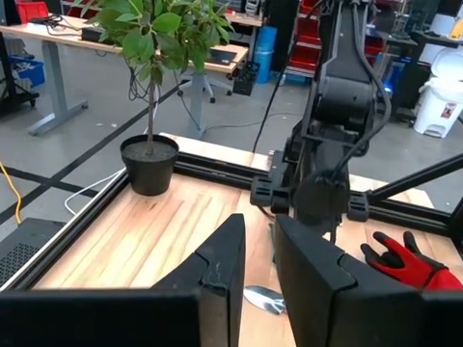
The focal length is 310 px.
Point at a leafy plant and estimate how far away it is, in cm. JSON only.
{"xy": [166, 32], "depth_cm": 46.0}
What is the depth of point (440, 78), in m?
3.466
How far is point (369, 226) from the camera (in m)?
0.688
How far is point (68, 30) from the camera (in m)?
2.154
